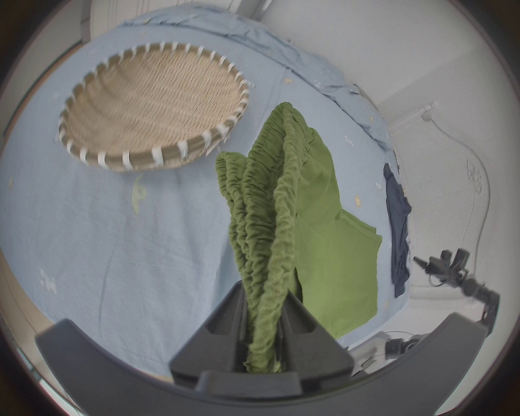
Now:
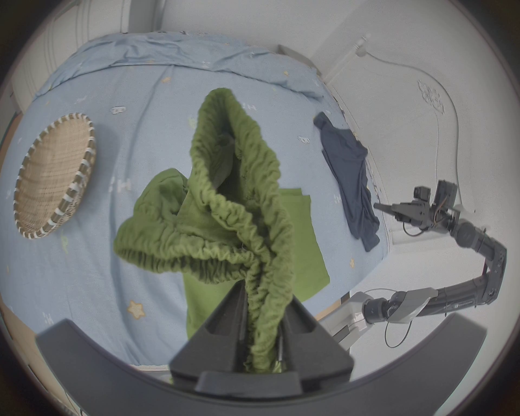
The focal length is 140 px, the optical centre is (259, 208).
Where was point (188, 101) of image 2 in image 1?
[309, 113]
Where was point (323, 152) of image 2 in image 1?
[386, 200]
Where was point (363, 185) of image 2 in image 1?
[404, 238]
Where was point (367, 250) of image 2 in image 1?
[396, 296]
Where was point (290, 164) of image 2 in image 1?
[371, 204]
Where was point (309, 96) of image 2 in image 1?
[380, 145]
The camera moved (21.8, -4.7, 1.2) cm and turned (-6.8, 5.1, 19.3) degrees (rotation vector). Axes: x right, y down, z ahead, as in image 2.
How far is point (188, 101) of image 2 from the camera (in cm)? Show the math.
In image 1: (309, 113)
Lens distortion: too large to triangulate
Depth: about 32.0 cm
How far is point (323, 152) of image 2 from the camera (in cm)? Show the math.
In image 1: (386, 200)
Lens distortion: too large to triangulate
Depth: about 51.3 cm
